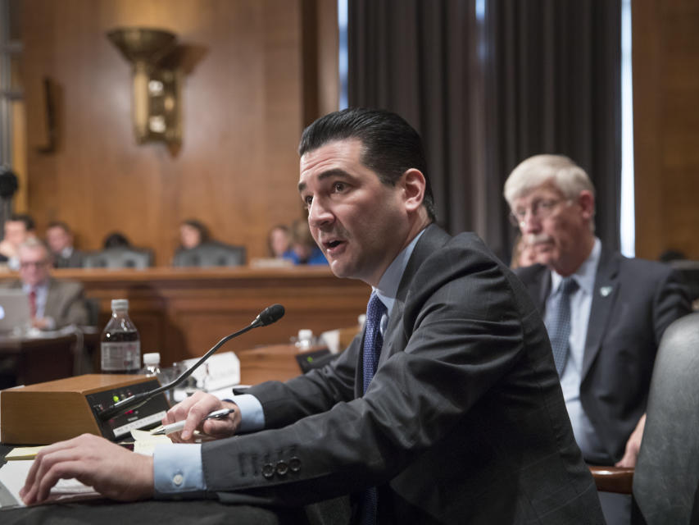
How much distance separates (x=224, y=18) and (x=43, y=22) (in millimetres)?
2358

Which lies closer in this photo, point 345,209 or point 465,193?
point 345,209

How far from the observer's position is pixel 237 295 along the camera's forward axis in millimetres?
5064

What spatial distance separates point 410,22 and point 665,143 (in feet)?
9.24

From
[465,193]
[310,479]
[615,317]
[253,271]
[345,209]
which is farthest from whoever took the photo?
[465,193]

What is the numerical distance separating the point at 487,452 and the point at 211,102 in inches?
305

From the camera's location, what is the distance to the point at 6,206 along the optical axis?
9.44 m

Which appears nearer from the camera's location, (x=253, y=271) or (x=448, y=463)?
(x=448, y=463)

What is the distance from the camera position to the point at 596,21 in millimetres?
7548

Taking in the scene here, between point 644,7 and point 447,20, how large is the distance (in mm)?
1947

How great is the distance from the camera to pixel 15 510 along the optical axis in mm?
1058

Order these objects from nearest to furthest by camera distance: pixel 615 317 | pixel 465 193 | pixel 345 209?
1. pixel 345 209
2. pixel 615 317
3. pixel 465 193

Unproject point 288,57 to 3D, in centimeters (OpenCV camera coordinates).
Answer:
(-67, -223, 832)

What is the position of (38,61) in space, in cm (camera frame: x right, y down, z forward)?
(-374, -241, 913)

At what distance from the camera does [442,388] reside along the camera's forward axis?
1169mm

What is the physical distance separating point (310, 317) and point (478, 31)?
4374 mm

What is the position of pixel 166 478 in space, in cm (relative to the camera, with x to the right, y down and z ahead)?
(-26, 30, 107)

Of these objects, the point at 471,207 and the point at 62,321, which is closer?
the point at 62,321

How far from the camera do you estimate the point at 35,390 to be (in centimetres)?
149

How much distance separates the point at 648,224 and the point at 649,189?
0.34 meters

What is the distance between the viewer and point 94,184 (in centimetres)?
888

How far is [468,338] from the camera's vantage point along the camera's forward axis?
120cm

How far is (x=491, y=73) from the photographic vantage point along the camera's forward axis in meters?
7.75
